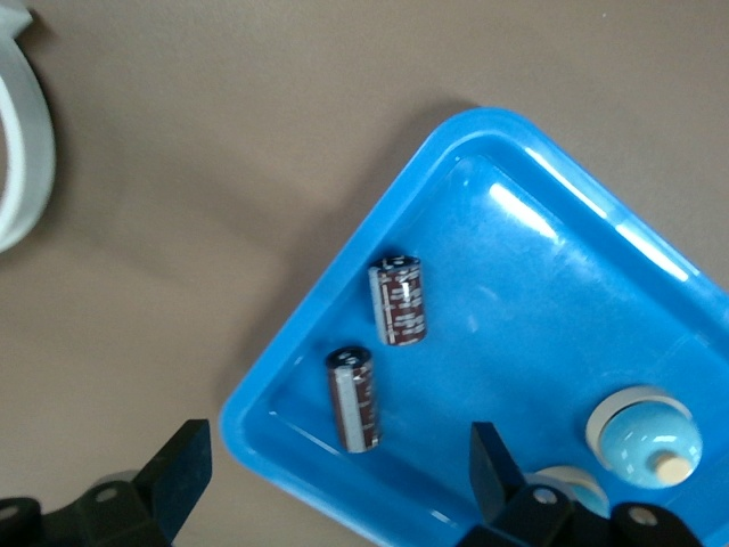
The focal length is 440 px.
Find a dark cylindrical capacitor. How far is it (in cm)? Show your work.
Position in the image: (347, 364)
Edges: (347, 348), (361, 452)
Span in the image = sqrt((361 - 347)**2 + (452 - 348)**2) = 105 px
True span ~ 6.5 cm
Distance from the camera = focal length * true span / span in the image = 440 * 6.5 / 105 = 27.2 cm
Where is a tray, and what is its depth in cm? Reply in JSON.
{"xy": [560, 304], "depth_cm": 27.1}
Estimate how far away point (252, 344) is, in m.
0.287
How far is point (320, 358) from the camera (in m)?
0.284
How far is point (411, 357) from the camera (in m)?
0.284
